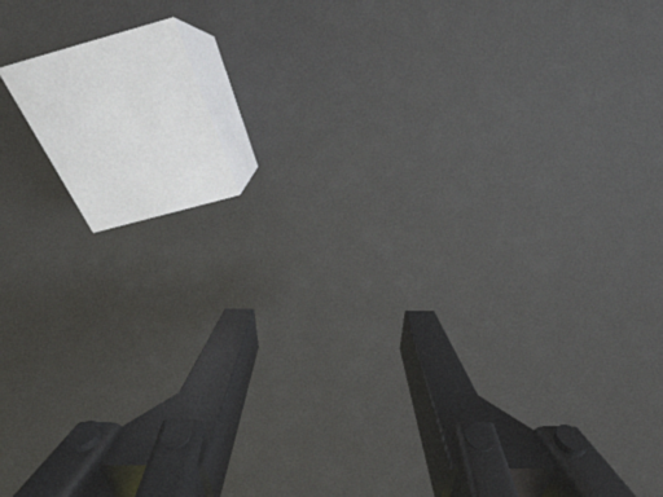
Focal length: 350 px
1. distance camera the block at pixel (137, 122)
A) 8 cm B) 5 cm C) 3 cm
A
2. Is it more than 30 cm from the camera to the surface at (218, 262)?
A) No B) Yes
A
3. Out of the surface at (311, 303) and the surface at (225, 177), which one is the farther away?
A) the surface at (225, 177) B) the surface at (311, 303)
B
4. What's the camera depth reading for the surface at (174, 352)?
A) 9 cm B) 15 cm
B
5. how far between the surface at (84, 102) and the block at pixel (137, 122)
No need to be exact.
1 cm
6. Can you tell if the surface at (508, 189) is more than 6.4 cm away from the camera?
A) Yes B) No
A
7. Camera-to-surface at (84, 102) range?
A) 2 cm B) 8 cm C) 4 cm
B
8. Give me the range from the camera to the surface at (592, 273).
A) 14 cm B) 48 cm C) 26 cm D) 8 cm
A
